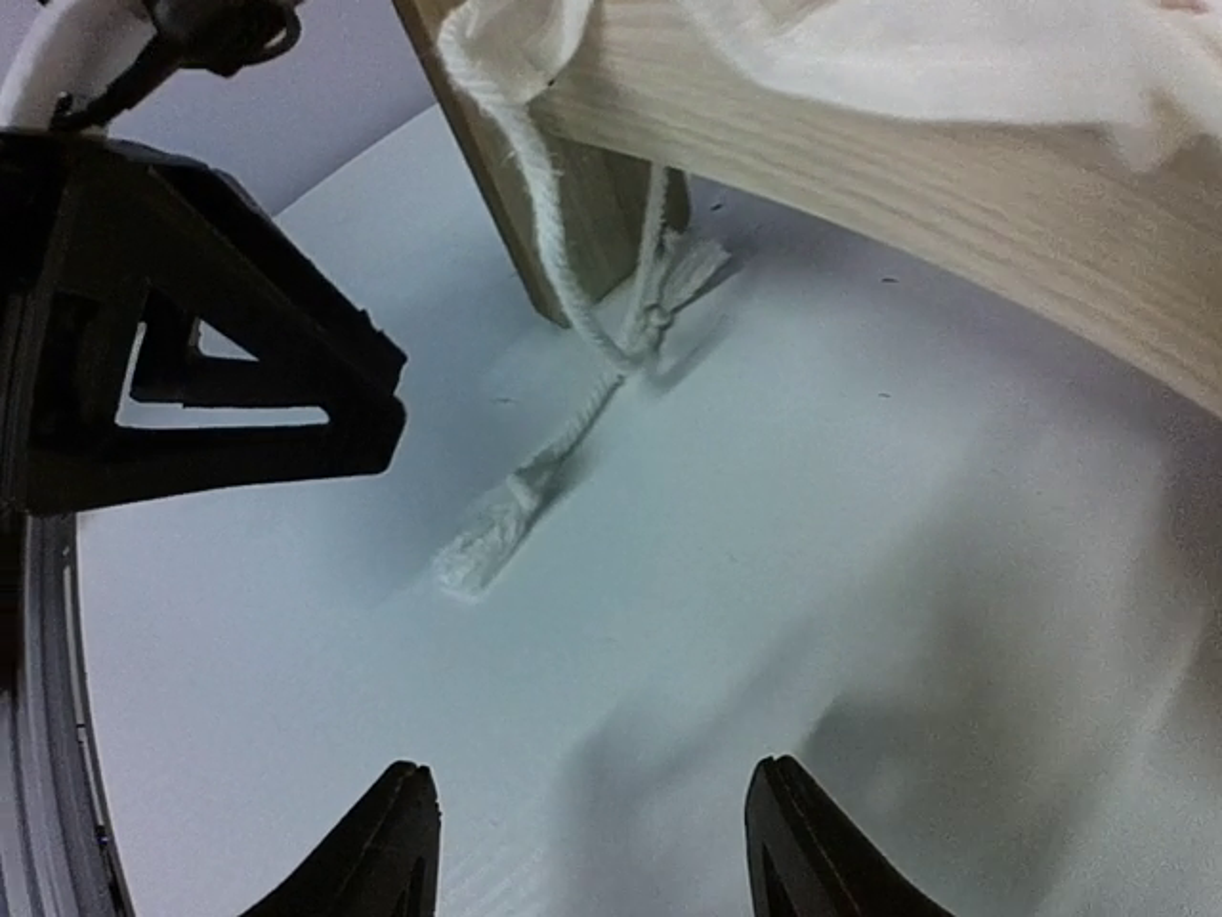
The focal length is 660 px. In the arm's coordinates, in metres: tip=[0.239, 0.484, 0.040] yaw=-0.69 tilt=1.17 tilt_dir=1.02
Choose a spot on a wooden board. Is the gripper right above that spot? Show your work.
Wooden board: pixel (1037, 214)
Where the gripper would land: (660, 824)
Gap right in the image ~ 0.086 m
Gap up in the image ~ 0.059 m
Image right, in the arm's axes = (cos(yaw), sin(yaw)) = (cos(-0.69), sin(-0.69)) = (0.771, -0.637)
Image up, in the arm's axes = (-sin(yaw), cos(yaw)) = (0.637, 0.771)
Move = gap right * image right + gap up * image up = 0.086 * (0.771, -0.637) + 0.059 * (0.637, 0.771) = (0.104, -0.009) m
Goal = tip + move = (0.239, 0.484) + (0.104, -0.009) = (0.343, 0.475) m
Length of the move = sqrt(0.104**2 + (-0.009)**2) = 0.104 m
Lined up (within 0.02 m)? 0.104 >= 0.02, so no
